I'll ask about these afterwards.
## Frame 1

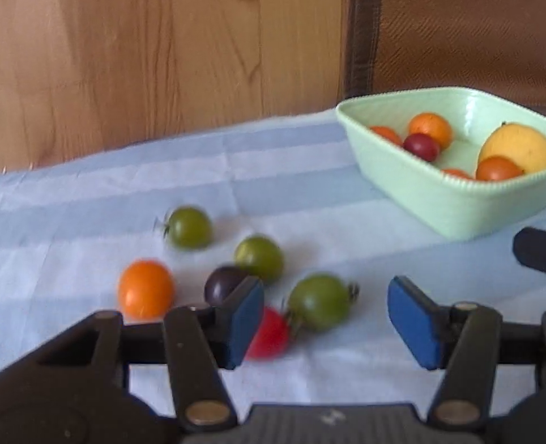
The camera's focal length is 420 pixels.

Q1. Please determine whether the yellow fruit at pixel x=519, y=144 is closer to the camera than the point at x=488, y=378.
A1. No.

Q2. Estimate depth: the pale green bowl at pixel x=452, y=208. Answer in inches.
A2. The pale green bowl at pixel x=452, y=208 appears at a camera distance of 9.5 inches.

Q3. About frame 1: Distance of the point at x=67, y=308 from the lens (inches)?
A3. The camera is separated from the point at x=67, y=308 by 9.0 inches.

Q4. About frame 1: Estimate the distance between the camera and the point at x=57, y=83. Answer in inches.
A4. The range from the camera to the point at x=57, y=83 is 14.9 inches.

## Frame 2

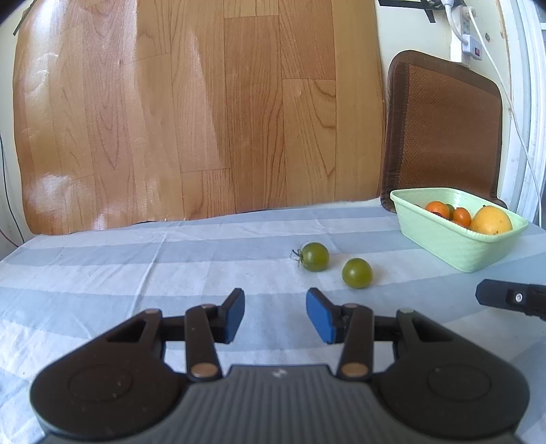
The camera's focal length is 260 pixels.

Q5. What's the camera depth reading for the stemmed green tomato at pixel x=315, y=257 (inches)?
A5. Relative to the camera, the stemmed green tomato at pixel x=315, y=257 sits at a depth of 9.5 inches.

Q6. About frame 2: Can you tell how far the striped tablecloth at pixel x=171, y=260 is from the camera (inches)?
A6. The picture puts the striped tablecloth at pixel x=171, y=260 at a depth of 10.8 inches.

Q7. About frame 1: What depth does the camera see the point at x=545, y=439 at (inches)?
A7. From the lens, the point at x=545, y=439 is about 1.8 inches away.

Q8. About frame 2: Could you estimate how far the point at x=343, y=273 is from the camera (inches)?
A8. The point at x=343, y=273 sits 8.7 inches from the camera.

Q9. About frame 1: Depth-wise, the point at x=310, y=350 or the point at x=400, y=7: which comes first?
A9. Measured from the camera, the closer of the point at x=310, y=350 and the point at x=400, y=7 is the point at x=310, y=350.

